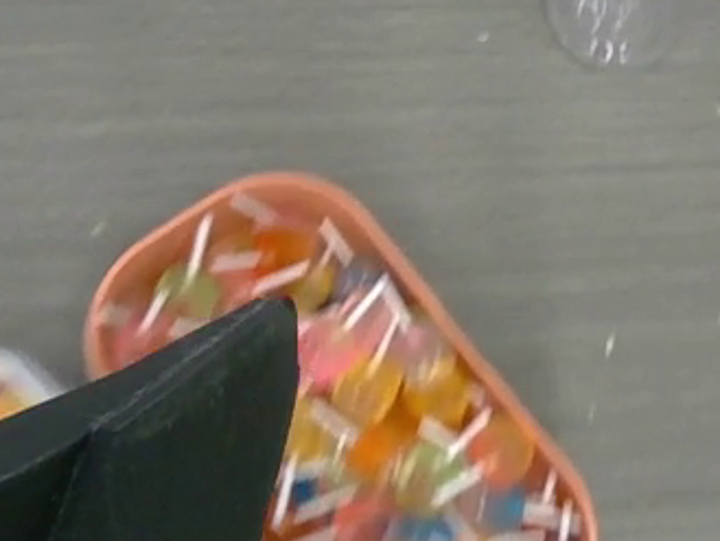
Q: Who's closer to the camera, the point at <42, 42> or the point at <309, 513>? Answer in a sentence.
A: Weighing the point at <42, 42> against the point at <309, 513> for camera distance, the nearer is the point at <309, 513>.
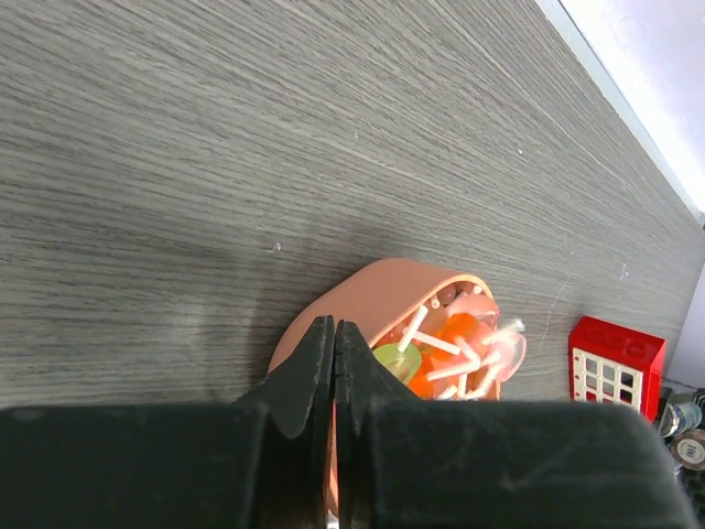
Q: Who's closer to the camera, the point at <134, 207> or the point at <25, 163>? Answer in a sentence.
A: Weighing the point at <134, 207> against the point at <25, 163> for camera distance, the nearer is the point at <25, 163>.
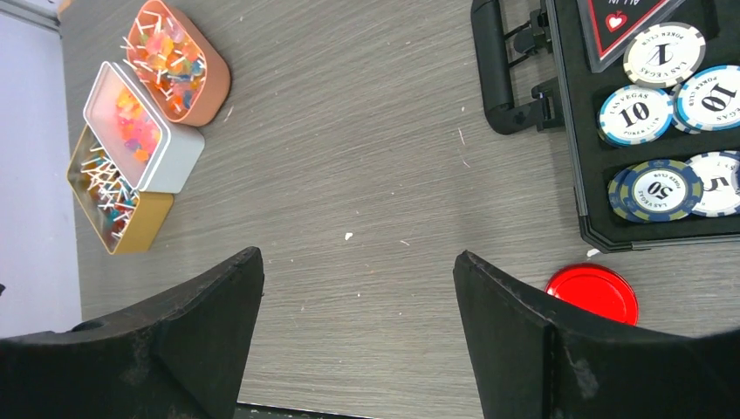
Q: Who's closer to the camera, the point at <262, 154> or the point at <501, 161>? Answer in a sentence.
A: Weighing the point at <262, 154> against the point at <501, 161> for camera distance, the nearer is the point at <501, 161>.
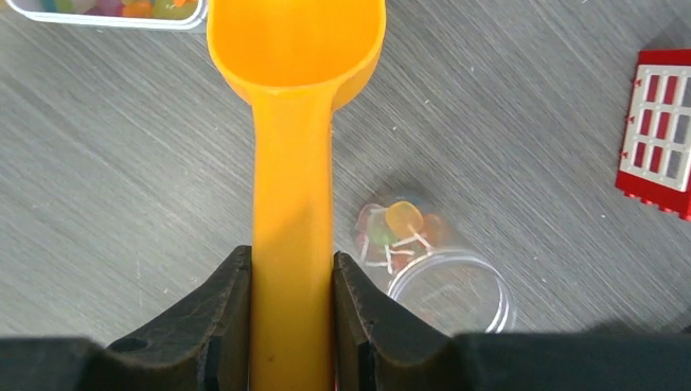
Q: Who's closer to the camera, the point at <290, 229> or the point at <425, 46>? Answer in a sentence.
A: Weighing the point at <290, 229> against the point at <425, 46> for camera distance, the nearer is the point at <290, 229>.
